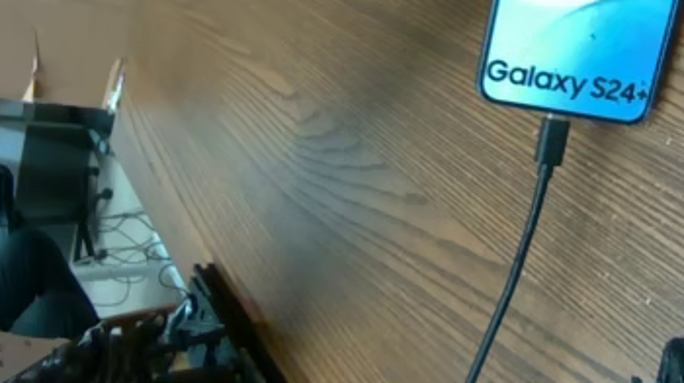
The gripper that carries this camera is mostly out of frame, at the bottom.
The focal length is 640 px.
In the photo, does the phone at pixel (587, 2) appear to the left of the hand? Nope
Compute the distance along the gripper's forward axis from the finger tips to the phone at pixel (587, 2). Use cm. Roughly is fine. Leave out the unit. 20
